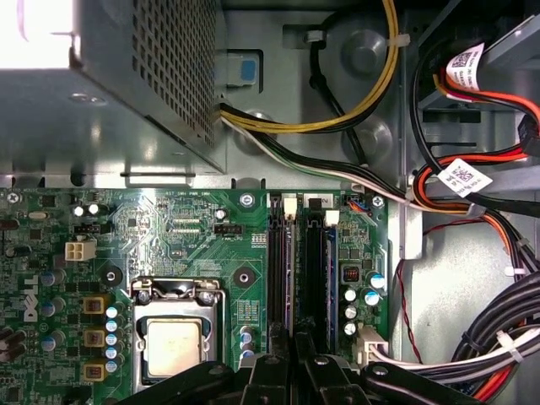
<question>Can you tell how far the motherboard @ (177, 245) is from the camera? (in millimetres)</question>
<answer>188 millimetres</answer>
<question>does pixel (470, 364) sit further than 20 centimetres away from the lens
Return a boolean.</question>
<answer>false</answer>
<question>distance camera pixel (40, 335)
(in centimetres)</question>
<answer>18.8 centimetres</answer>
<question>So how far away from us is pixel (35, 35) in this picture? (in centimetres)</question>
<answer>4.6 centimetres</answer>
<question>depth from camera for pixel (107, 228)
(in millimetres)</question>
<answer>187 millimetres</answer>
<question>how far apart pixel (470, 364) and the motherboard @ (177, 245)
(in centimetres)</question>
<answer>15.0 centimetres</answer>
